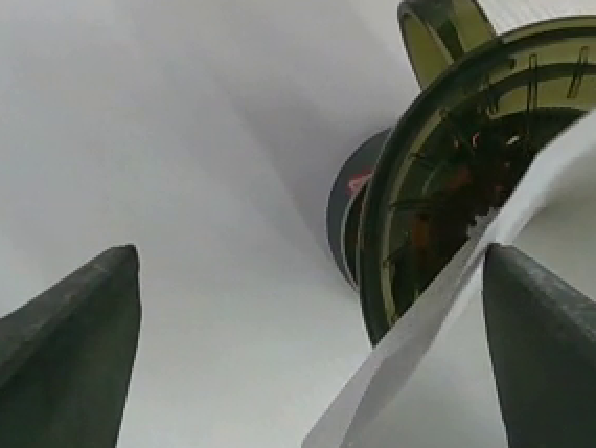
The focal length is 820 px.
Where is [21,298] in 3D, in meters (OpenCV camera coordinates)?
(-0.126, 0.033, 0.378)

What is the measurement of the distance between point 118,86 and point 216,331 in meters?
0.121

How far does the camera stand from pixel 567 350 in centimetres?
9.8

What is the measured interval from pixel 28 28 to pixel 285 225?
0.489ft

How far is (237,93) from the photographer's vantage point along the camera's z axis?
0.378 meters

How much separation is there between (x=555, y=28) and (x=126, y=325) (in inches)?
4.36

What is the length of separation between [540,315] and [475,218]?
3.89 inches

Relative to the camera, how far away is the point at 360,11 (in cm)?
37.8

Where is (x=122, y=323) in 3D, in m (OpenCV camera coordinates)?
(-0.029, 0.016, 0.137)

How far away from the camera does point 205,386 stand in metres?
0.383

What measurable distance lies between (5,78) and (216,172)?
0.347 feet

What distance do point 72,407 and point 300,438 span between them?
0.287 m

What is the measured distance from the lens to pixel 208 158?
378 mm

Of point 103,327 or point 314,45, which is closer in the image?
point 103,327

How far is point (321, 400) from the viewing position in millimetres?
385

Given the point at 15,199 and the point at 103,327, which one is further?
the point at 15,199

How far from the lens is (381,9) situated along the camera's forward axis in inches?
14.90

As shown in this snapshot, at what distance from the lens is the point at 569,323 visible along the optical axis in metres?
0.103

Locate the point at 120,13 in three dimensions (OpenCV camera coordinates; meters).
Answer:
(-0.082, -0.097, 0.374)

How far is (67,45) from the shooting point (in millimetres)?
374
